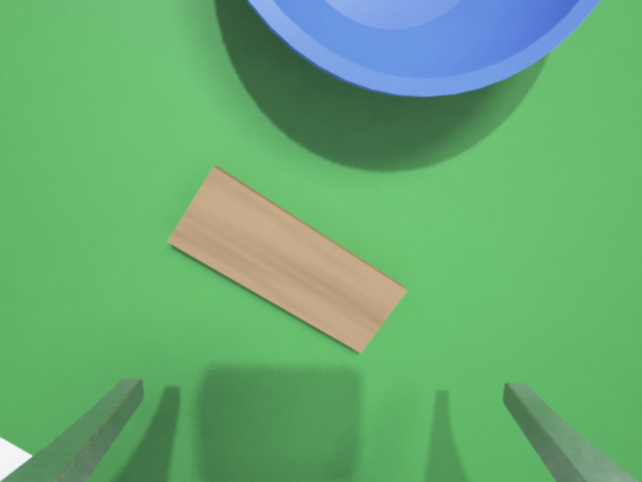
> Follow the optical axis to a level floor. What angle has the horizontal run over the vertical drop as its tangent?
16°
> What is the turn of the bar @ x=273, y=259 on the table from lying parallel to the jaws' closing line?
34°
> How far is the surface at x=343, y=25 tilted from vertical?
50°
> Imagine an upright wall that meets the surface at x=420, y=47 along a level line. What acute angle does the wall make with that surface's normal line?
46°
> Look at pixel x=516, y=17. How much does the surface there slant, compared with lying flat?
60°
